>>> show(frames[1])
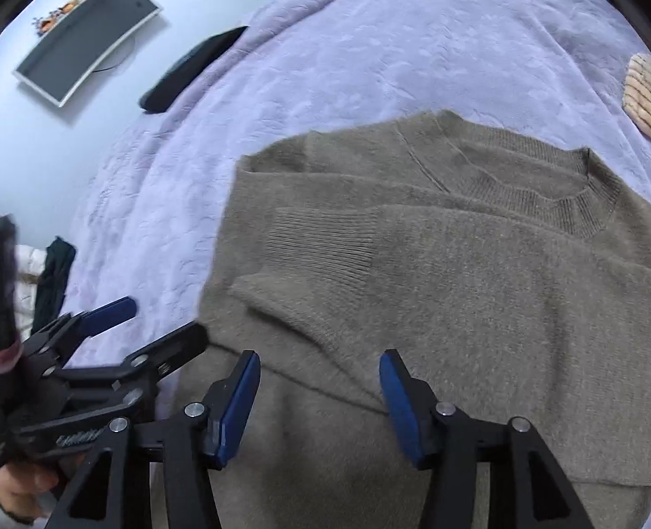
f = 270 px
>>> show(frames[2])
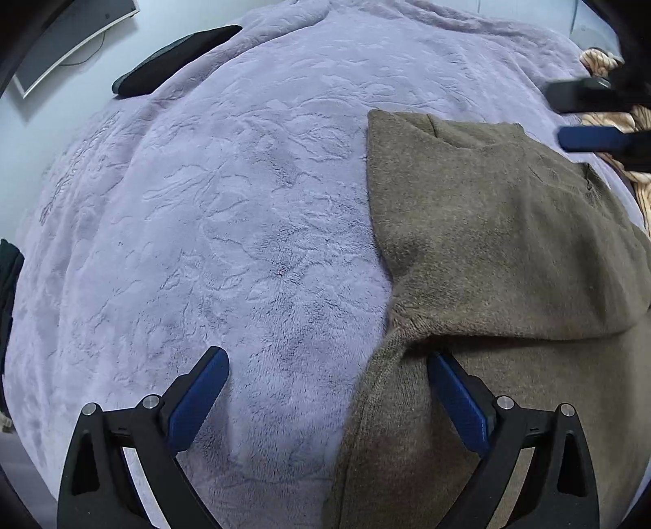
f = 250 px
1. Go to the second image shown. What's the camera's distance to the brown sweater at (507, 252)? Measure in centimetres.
11.8 centimeters
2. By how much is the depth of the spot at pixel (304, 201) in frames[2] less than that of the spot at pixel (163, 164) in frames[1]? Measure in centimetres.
16.8 centimeters
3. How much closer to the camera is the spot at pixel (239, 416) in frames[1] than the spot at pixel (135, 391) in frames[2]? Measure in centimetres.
3.2 centimeters
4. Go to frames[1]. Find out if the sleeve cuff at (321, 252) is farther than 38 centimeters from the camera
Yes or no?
no
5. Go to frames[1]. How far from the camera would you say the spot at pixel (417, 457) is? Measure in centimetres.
6.0 centimeters
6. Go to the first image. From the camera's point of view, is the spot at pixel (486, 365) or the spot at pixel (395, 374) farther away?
the spot at pixel (486, 365)
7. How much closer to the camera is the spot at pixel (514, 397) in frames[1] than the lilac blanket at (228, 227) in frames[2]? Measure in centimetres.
4.5 centimeters
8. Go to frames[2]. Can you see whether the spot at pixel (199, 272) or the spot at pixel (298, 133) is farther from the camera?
the spot at pixel (298, 133)
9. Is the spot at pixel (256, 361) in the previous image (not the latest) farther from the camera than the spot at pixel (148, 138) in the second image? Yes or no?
no
